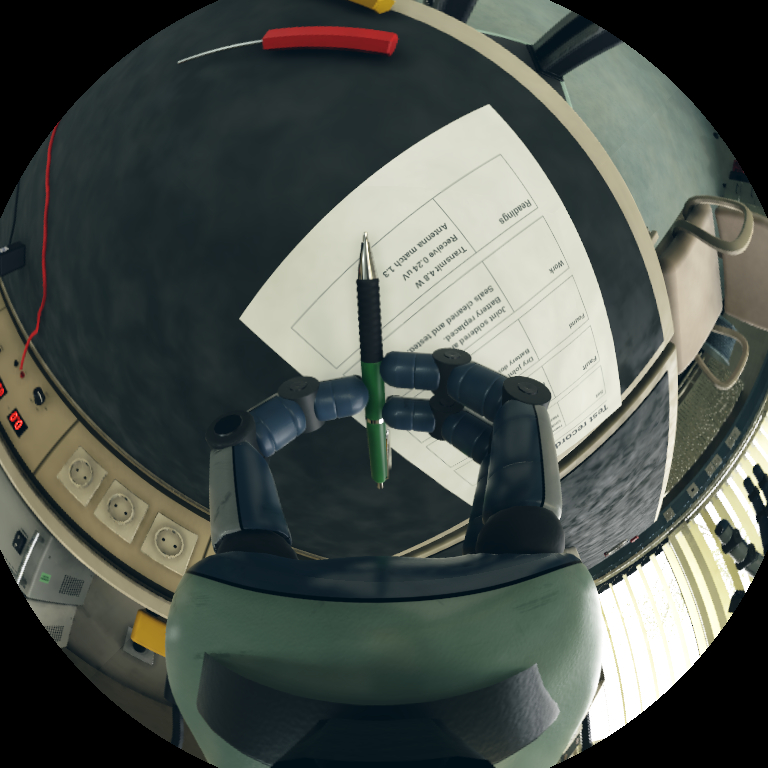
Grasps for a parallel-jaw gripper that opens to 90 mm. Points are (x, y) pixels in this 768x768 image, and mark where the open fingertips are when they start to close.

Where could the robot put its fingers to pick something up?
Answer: [[317, 72], [337, 20]]

